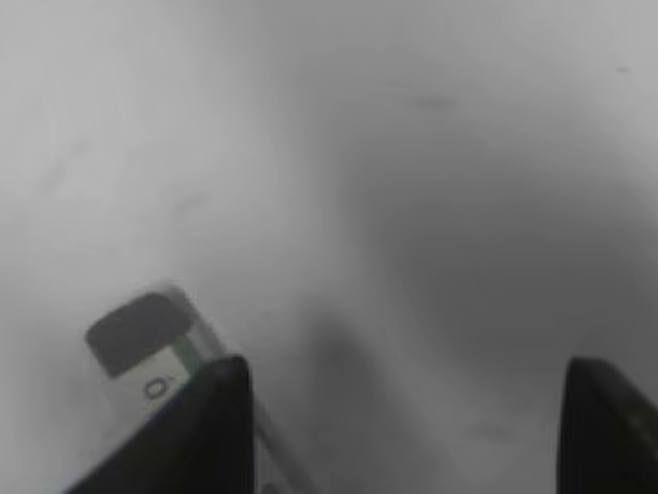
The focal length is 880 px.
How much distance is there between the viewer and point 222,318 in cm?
17.7

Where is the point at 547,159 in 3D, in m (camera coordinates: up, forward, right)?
(0.018, 0.180, 0.045)

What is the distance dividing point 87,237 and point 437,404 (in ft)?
0.251

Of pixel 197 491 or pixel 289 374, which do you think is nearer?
pixel 197 491

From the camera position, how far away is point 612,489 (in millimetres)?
96

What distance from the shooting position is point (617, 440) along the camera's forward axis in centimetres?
9.4

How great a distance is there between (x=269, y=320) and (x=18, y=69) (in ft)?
0.222

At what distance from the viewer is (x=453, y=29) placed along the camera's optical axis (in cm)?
17.7

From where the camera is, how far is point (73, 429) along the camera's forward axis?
0.177 meters

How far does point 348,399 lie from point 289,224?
0.122 ft

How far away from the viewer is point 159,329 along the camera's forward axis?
0.559 ft

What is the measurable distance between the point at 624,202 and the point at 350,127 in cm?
5.9

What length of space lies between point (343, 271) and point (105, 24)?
0.219 feet

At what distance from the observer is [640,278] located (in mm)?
183

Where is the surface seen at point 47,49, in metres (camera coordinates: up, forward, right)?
(0.038, 0.172, -0.054)

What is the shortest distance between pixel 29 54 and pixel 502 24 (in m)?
0.093

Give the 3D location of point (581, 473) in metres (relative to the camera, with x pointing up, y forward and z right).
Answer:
(-0.027, 0.108, 0.030)

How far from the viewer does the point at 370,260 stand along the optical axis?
179mm

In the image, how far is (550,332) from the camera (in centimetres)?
18.2

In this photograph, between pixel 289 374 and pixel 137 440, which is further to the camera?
pixel 289 374
